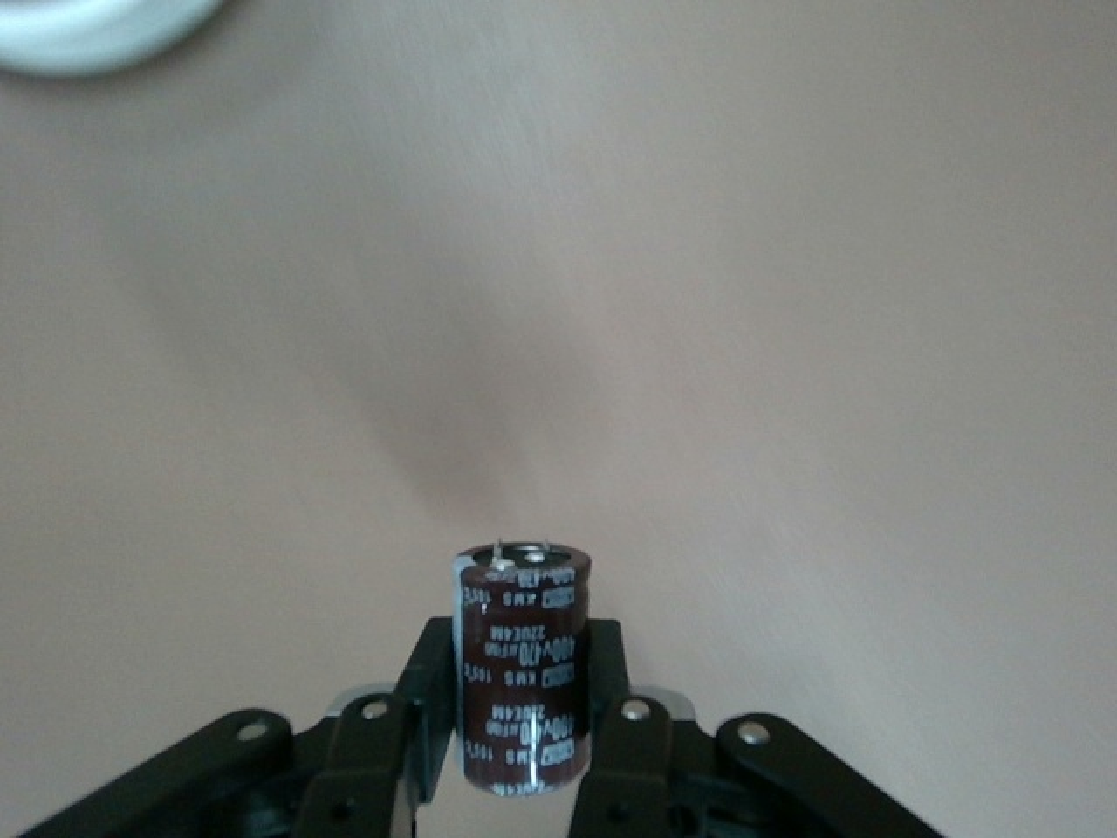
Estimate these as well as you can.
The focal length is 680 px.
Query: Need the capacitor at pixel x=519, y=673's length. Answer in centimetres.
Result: around 4.9 centimetres
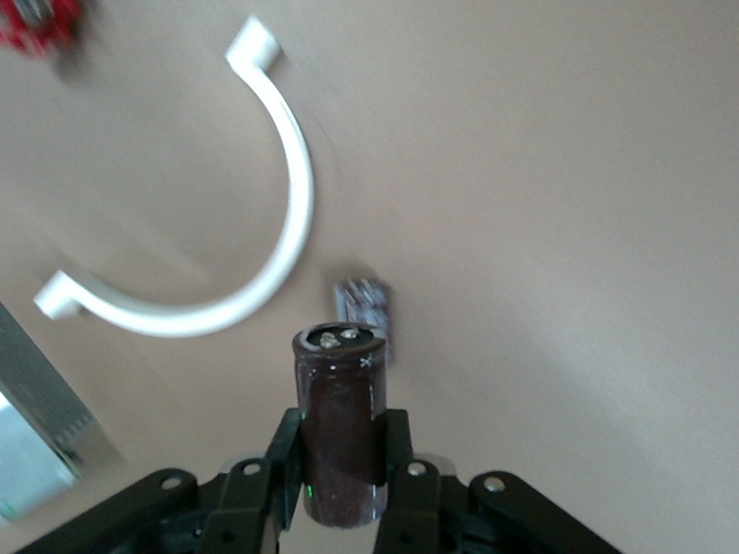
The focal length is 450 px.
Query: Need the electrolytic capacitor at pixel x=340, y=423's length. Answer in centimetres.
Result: around 6.4 centimetres
